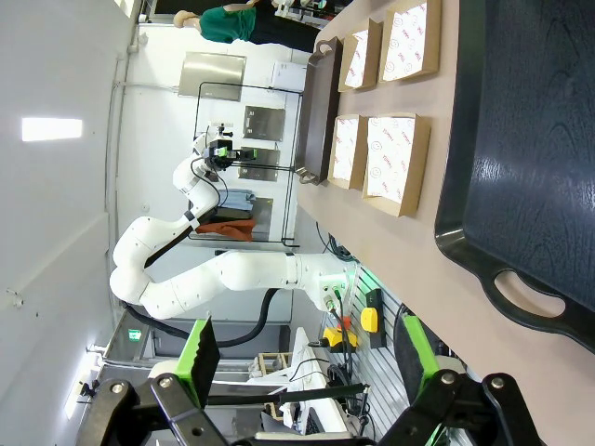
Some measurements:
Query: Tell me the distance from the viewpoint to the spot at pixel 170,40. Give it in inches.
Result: 150 inches.
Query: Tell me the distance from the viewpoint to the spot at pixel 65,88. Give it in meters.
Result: 2.33 meters.
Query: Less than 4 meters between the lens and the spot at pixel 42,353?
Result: Yes.
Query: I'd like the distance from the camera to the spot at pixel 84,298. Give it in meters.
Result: 3.18 meters.
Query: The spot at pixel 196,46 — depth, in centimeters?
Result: 389 centimeters.
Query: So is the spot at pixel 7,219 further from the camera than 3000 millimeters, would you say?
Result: No.
